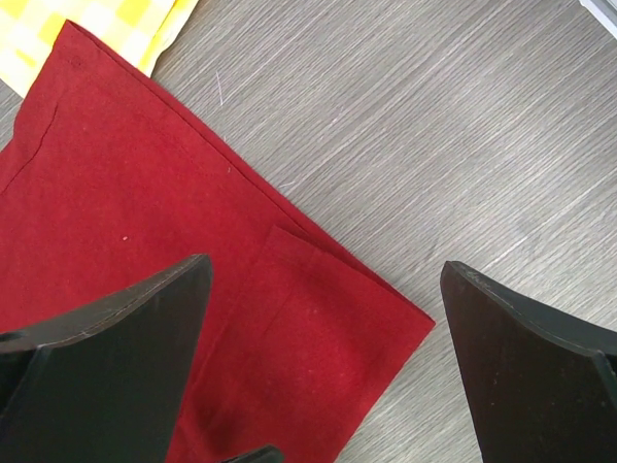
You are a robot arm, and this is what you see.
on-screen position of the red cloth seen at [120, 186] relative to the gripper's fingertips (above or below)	Above.
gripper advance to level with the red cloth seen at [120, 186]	6 in.
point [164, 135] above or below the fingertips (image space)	Above.
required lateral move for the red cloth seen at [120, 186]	Left.
